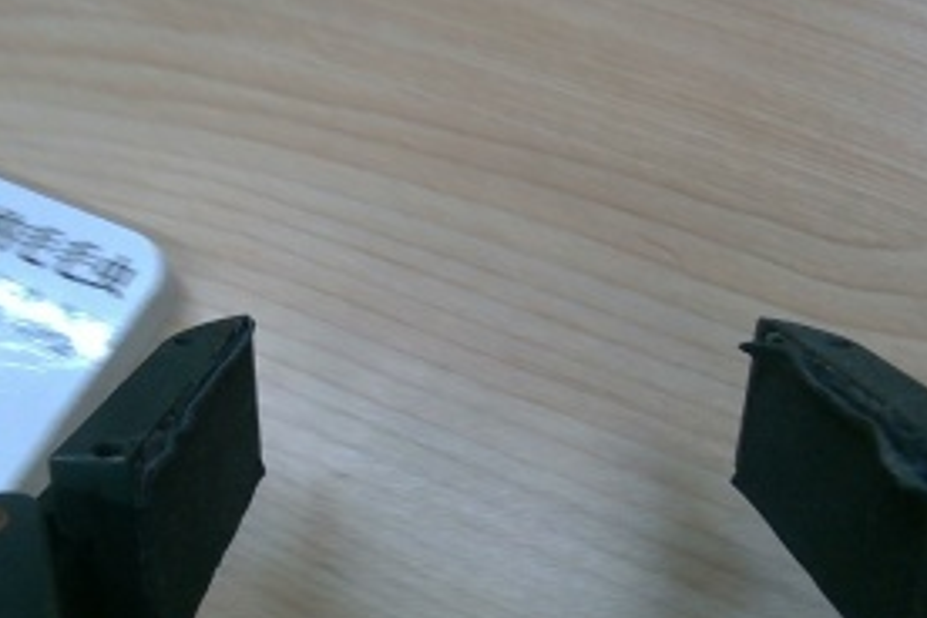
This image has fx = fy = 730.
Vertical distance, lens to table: 5 in
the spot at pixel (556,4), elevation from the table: 0 in
